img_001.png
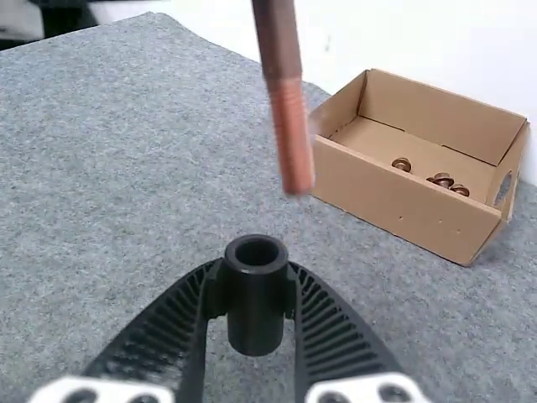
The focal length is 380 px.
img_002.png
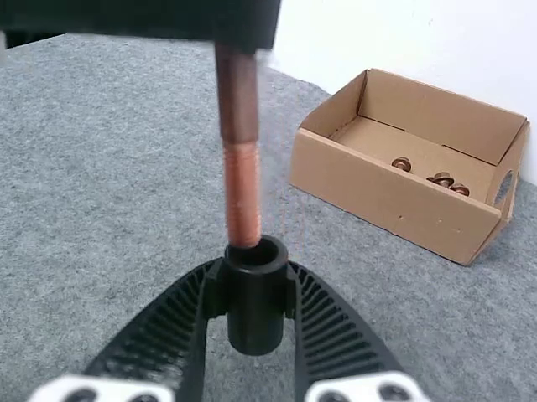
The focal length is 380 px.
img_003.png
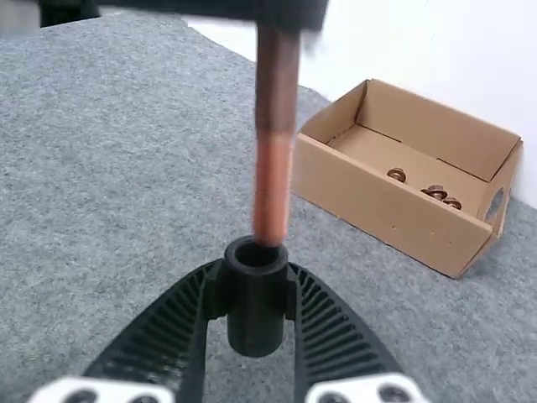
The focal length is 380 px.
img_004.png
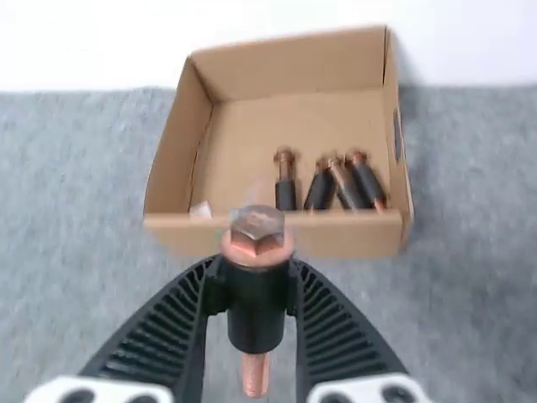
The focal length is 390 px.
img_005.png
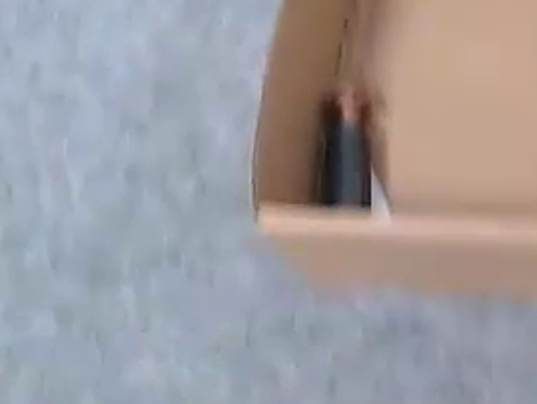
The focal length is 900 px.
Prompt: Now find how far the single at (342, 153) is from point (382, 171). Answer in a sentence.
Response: My estimate is 1.8 cm.

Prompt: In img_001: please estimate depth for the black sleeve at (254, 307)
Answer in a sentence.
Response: Its depth is about 12.0 cm.

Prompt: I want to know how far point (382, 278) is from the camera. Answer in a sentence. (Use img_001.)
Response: I'd say 32.2 cm.

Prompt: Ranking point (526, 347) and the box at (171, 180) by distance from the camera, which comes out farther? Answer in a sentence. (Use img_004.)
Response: The box at (171, 180) sits farther back.

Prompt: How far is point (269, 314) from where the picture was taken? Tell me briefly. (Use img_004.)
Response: About 12.3 cm from the camera.

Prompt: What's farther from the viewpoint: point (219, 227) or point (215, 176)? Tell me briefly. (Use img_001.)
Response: Probably point (215, 176).

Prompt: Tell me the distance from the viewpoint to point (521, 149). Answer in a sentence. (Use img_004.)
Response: The camera is 32.4 cm from point (521, 149).

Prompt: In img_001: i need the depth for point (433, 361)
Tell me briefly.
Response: 27.4 cm from the camera.

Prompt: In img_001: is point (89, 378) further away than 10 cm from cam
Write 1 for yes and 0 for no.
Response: 0

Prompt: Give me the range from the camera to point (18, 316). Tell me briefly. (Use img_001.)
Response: 26.8 cm or so.

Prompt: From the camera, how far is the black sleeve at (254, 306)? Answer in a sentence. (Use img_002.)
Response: It's about 11.9 cm away.

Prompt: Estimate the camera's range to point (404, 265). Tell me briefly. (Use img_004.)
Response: Approximately 29.5 cm.

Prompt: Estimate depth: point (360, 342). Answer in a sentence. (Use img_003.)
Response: That's 9.1 cm.

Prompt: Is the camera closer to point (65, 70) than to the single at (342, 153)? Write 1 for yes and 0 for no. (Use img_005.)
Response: 0

